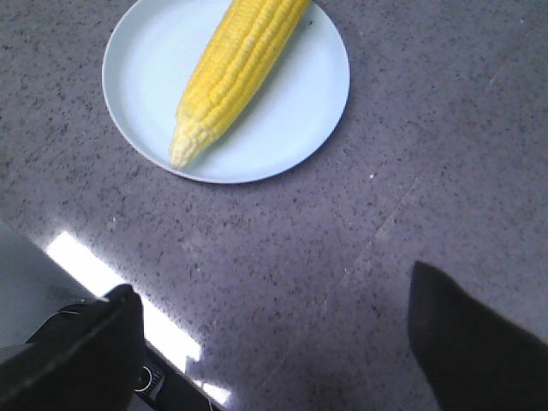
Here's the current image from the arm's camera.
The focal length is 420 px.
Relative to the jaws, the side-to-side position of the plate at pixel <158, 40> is 0.096 m to the left.
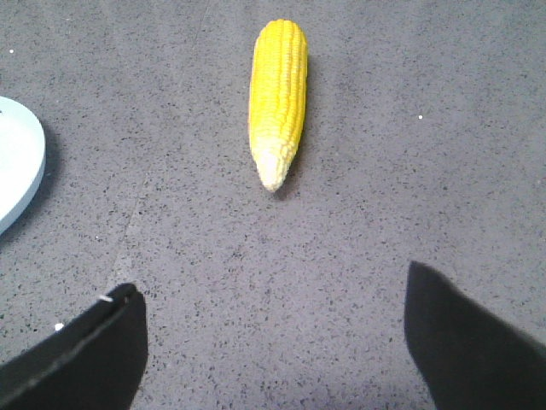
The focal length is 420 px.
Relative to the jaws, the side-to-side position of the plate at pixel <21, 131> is 0.218 m to the left.
